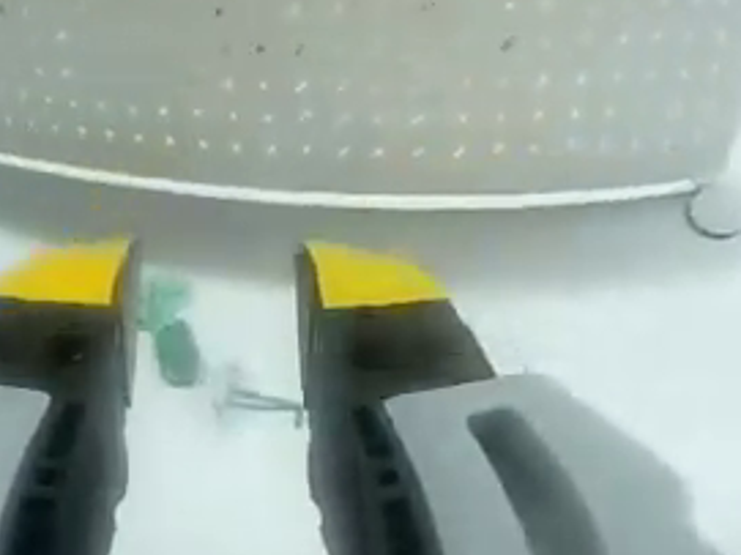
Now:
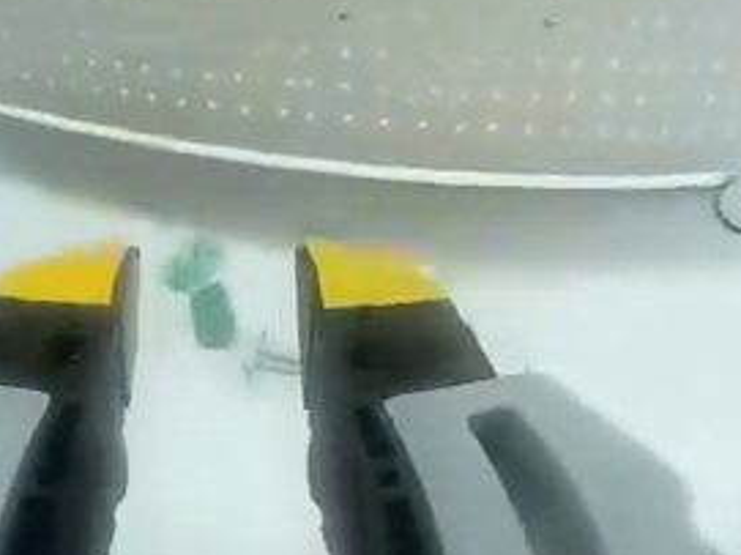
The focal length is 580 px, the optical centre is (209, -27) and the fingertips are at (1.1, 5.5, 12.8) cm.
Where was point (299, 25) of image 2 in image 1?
[257, 56]
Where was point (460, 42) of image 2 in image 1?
[422, 66]
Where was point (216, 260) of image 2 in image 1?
[181, 299]
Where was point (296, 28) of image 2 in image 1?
[254, 59]
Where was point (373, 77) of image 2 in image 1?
[335, 106]
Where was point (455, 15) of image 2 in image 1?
[415, 39]
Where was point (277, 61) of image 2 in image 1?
[236, 93]
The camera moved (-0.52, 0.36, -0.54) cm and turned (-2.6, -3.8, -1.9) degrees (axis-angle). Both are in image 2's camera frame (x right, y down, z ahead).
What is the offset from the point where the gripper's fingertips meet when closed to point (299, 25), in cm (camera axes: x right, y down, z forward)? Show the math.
Match in image 1: (257, 56)
Lens distortion: small
Without the rotation = (257, 56) rotated by (2.6, 3.8, 1.9) degrees = (293, 32)
Shift in y = 32 - 25 = 7 px, too small to triangulate
Depth ~ 37.8 cm
Right of the camera = (x - centre x) * depth / focal length = (299 - 209) * 37.8 / 580 = 5.9 cm
Down from the camera = (y - centre y) * depth / focal length = (25 - (-27)) * 37.8 / 580 = 3.4 cm
Offset = (right, down, depth) - fingertips = (5.9, 3.4, 37.8) - (1.1, 5.5, 12.8) = (4.8, -2.1, 25.0) cm
If I closed now, would that point be between the fingertips? no
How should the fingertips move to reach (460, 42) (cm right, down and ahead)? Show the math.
Match in image 1: (422, 66)
Lens distortion: too large to triangulate
Depth ~ 33.7 cm
Right of the camera ~ 15.7 cm
Down from the camera ~ 4.3 cm
Offset = (right, down, depth) - fingertips = (15.7, 4.3, 33.7) - (1.1, 5.5, 12.8) = (14.6, -1.2, 20.9) cm
If I closed now, would that point be between the fingertips? no
